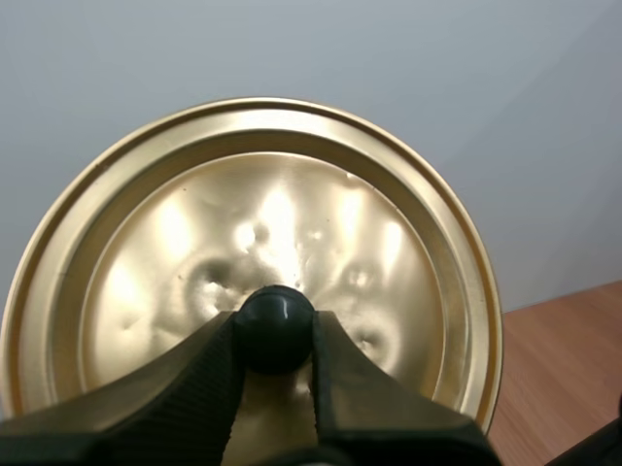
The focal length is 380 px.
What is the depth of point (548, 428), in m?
0.485
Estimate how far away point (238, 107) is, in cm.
15.5
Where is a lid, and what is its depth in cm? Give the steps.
Location: (229, 198)
Opposite edges: (24, 253), (490, 267)
Apparent span = √((490 − 24)² + (267 − 253)²) = 466 px
Real span ≈ 17.1 cm
Distance = focal length × real span ÷ apparent span = 380 × 17.1 ÷ 466 = 13.9 cm
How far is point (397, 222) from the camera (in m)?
0.161
